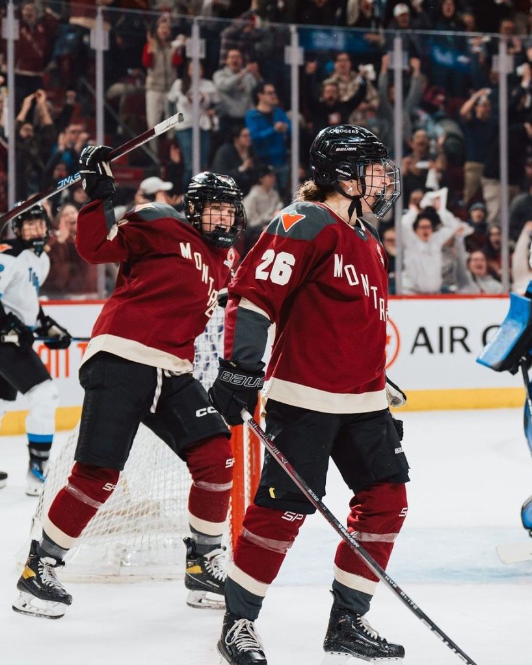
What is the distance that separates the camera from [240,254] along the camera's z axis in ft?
47.8

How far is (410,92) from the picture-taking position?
1558 cm

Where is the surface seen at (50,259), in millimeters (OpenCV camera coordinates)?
(-1235, -415, 13361)

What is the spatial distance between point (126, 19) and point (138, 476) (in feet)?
23.8

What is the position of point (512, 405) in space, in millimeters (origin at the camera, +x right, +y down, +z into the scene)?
(1587, 471, 14981)

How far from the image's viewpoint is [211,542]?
6263mm

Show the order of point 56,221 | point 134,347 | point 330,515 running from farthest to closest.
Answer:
point 56,221
point 134,347
point 330,515

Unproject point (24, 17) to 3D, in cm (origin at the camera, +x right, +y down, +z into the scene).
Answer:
(-139, -181, 1342)

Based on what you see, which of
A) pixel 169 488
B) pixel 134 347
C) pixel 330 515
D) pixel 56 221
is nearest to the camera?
pixel 330 515

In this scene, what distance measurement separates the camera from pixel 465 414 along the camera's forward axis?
47.2 ft

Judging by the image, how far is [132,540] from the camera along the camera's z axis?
701cm

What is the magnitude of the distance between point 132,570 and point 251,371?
2179 mm

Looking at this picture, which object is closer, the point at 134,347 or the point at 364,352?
the point at 364,352

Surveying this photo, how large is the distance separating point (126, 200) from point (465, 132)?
310 cm

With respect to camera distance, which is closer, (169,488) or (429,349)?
(169,488)

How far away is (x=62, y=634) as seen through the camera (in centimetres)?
563

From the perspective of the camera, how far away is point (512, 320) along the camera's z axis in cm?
751

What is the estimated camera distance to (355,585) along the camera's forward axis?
16.5 feet

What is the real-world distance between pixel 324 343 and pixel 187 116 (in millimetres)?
9635

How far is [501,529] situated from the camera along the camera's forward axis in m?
8.19

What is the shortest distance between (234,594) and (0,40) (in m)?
8.76

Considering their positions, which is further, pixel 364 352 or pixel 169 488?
pixel 169 488

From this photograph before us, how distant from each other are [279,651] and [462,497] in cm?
405
